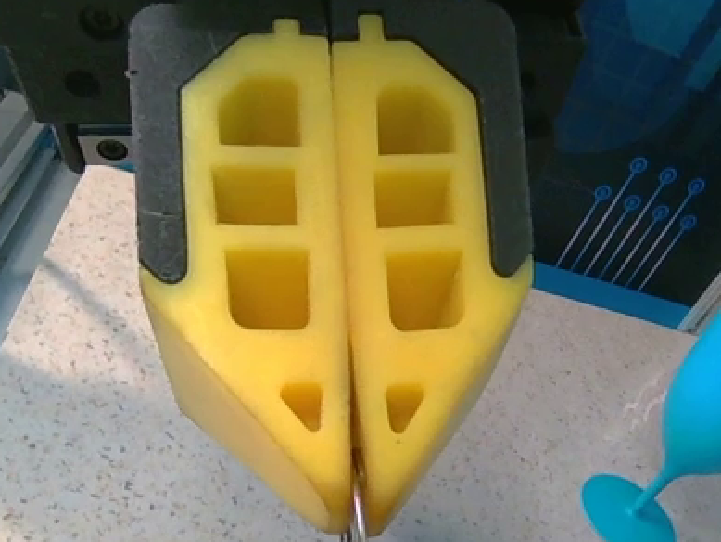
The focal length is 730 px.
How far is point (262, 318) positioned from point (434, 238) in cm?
2.6

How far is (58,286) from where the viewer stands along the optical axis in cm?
47.8

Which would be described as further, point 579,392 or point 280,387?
point 579,392

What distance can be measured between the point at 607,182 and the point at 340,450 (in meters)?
0.711

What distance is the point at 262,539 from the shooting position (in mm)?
377

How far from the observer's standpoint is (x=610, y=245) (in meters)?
0.789

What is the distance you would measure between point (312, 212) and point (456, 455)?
415mm

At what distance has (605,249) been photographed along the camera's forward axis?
790 millimetres

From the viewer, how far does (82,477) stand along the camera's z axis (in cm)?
37.0

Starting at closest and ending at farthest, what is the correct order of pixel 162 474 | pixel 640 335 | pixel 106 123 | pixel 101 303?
pixel 106 123 → pixel 162 474 → pixel 101 303 → pixel 640 335

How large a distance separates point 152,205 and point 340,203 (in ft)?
0.078

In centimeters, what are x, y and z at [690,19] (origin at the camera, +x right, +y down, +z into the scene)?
(29.3, -22.3, 65.1)

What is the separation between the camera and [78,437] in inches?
15.33

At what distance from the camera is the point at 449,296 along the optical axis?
0.329 feet

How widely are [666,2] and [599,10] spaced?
0.194 ft

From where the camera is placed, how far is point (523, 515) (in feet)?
1.506

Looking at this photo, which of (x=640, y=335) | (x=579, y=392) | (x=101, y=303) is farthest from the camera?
(x=640, y=335)

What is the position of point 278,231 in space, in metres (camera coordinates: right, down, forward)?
(-0.010, -0.005, 0.095)

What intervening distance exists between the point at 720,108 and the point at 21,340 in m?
0.643

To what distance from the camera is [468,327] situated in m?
0.094

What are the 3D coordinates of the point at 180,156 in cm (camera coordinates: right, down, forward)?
(-2.3, -1.5, 9.7)

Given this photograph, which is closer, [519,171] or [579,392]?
[519,171]
